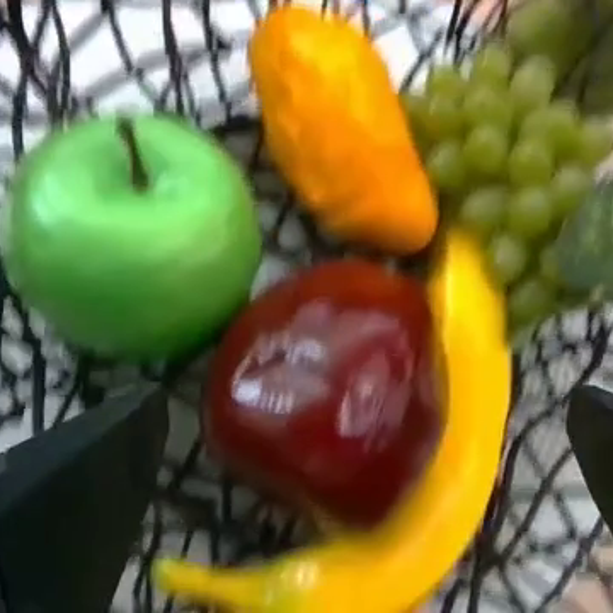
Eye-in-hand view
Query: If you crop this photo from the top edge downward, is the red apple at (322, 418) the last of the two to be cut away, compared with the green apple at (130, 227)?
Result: yes
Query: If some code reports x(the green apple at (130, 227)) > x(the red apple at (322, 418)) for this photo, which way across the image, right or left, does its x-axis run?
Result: left
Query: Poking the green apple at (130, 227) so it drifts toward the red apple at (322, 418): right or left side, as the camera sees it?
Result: left
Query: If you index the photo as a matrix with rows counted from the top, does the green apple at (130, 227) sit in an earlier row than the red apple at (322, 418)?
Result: yes
